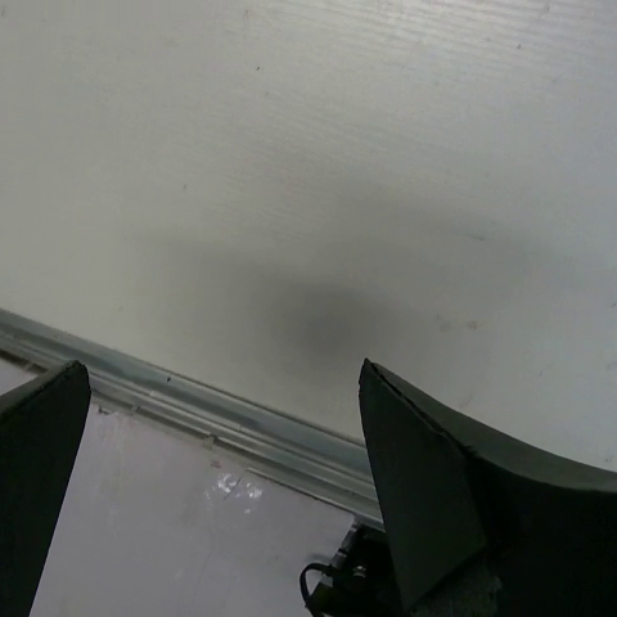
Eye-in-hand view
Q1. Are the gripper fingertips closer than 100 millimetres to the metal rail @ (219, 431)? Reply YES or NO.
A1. NO

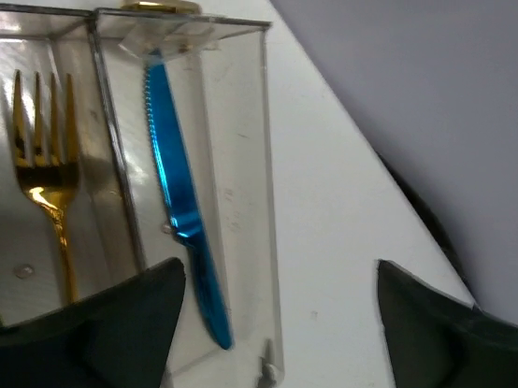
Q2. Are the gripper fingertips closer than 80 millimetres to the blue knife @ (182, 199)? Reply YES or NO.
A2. NO

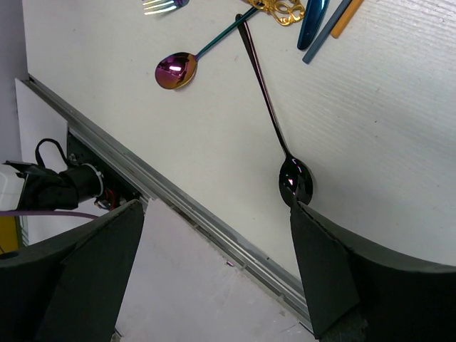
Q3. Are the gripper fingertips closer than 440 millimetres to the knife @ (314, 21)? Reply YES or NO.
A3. YES

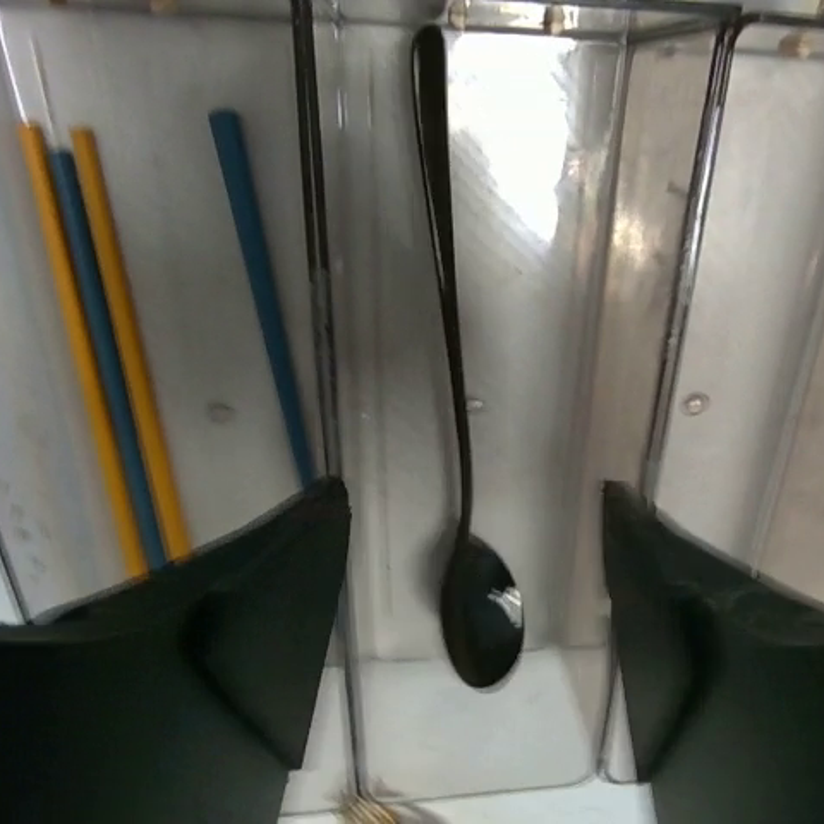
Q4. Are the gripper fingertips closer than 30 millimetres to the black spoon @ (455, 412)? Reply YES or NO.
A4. NO

